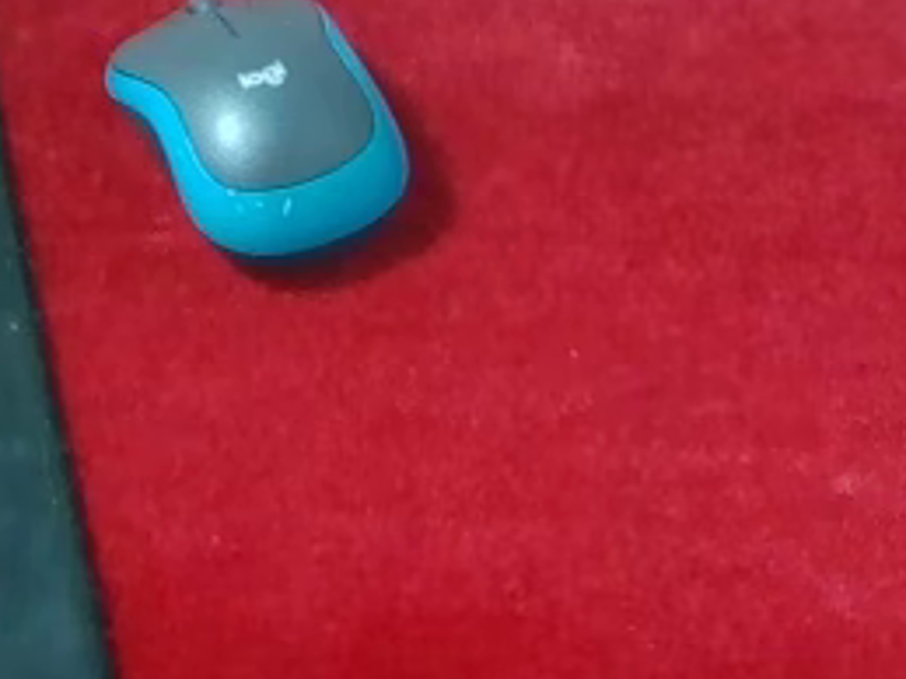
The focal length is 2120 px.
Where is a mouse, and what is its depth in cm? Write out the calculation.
Location: (257, 120)
Edges: (173, 184), (361, 62)
Apparent size = √((361 - 173)² + (184 - 62)²) = 224 px
Physical size ≈ 4.9 cm
Depth = focal length · physical size / apparent size = 2120 · 4.9 / 224 = 46.4 cm
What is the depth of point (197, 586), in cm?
42.0
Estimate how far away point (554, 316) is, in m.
0.458
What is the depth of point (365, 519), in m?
0.428
